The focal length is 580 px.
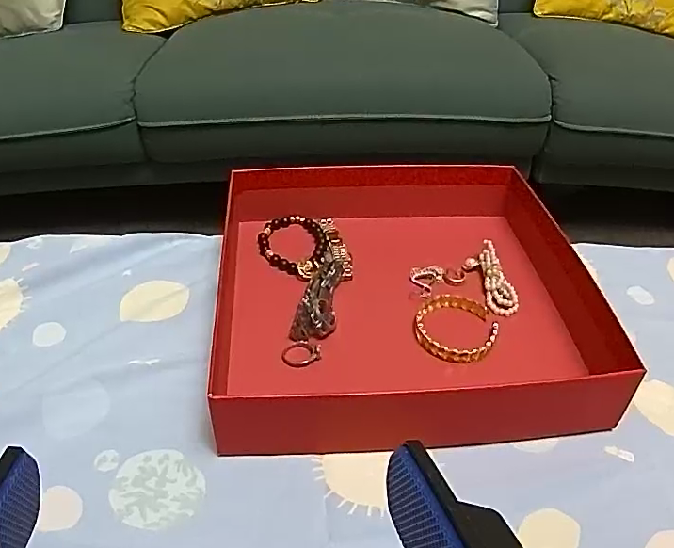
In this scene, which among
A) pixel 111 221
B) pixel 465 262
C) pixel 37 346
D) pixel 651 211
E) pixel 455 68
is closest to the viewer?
pixel 37 346

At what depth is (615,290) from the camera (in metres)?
0.427

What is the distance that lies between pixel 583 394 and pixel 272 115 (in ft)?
2.362

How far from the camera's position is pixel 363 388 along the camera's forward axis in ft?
1.126

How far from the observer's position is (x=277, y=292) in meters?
0.410

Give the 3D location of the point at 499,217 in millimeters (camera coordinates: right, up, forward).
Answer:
(144, 49, 499)

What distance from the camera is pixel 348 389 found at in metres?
0.343

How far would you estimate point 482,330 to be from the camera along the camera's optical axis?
15.25 inches

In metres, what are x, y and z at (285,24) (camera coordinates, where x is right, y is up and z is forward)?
(-0.080, 0.467, 1.026)

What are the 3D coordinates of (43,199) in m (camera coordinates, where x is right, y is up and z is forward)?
(-0.703, 0.191, 1.284)

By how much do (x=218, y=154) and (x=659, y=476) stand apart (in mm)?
814

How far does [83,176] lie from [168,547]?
870mm

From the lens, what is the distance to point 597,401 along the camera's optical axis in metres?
0.298

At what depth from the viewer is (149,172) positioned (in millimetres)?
981

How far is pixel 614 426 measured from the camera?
315 mm

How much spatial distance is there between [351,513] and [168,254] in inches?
10.17

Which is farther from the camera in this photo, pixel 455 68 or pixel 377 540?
pixel 455 68

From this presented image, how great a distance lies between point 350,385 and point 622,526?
182mm

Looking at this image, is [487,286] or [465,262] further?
[465,262]

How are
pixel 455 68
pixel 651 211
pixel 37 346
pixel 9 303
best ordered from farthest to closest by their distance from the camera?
pixel 651 211
pixel 455 68
pixel 9 303
pixel 37 346

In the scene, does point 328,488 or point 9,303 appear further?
point 9,303

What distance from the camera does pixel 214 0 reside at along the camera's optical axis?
110.1cm

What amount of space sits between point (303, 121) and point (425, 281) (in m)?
0.551
